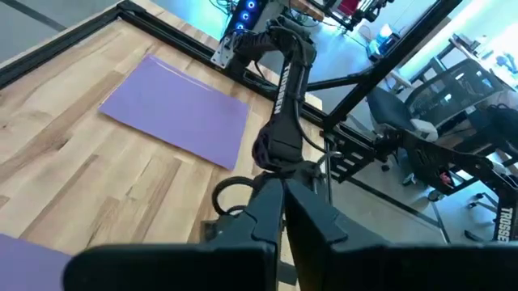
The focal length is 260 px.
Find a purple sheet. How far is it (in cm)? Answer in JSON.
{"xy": [160, 102], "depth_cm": 64.1}
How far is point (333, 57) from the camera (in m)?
3.729
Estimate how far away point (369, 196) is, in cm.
235.1
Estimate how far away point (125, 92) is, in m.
0.605
